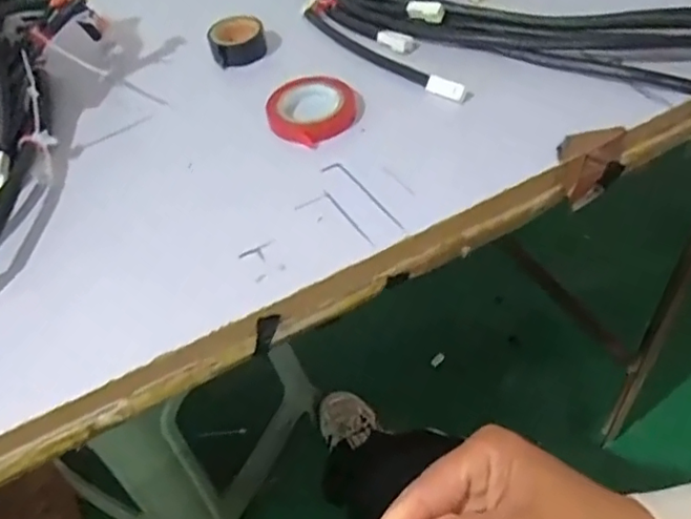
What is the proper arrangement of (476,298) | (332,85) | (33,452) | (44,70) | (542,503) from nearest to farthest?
(542,503) → (33,452) → (332,85) → (44,70) → (476,298)

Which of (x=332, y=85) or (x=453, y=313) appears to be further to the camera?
(x=453, y=313)

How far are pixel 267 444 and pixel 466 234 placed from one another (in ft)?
2.637

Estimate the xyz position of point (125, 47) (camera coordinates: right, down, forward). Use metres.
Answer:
(-0.176, -0.170, 0.502)

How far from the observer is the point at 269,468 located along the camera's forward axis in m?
1.055

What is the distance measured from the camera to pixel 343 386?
47.37 inches

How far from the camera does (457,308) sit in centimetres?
117.5

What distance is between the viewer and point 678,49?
1.337 ft

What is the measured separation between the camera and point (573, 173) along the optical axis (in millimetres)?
373

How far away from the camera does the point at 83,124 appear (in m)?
0.443

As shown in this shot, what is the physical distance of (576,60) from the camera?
416 millimetres

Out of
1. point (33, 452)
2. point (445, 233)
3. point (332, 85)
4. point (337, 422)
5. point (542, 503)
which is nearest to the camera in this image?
point (542, 503)

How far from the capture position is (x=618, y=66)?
0.406 meters

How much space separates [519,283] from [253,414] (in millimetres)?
537

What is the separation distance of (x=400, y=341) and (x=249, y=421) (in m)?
0.318

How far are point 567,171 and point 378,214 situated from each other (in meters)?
0.117

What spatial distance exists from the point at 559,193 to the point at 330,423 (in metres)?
0.755

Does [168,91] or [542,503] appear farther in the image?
[168,91]

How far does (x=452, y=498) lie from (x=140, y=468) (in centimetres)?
66.8

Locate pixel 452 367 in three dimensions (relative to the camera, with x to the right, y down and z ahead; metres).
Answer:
(0.203, 0.205, 1.189)

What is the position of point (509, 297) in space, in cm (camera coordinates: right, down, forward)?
(30.2, 7.0, 114.9)

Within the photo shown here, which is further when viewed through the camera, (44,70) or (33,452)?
(44,70)

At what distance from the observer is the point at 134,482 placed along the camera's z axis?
32.67 inches
